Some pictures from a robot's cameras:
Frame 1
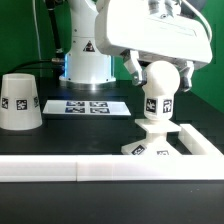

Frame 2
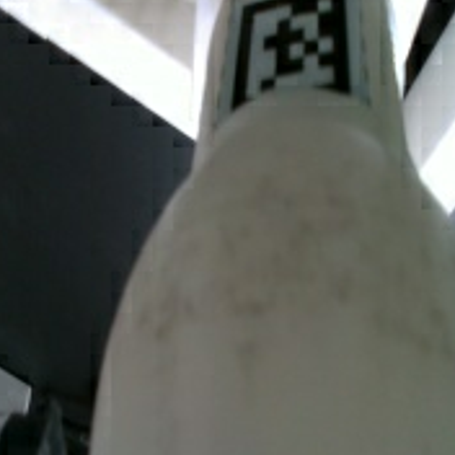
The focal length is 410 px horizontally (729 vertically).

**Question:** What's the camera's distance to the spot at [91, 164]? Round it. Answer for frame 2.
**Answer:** 0.24 m

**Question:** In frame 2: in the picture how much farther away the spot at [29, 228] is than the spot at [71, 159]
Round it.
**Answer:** 0.04 m

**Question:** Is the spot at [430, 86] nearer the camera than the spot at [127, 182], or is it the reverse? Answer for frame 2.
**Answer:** the spot at [430, 86]

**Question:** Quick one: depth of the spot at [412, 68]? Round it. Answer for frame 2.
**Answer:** 0.18 m

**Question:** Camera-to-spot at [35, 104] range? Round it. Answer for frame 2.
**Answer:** 0.23 m

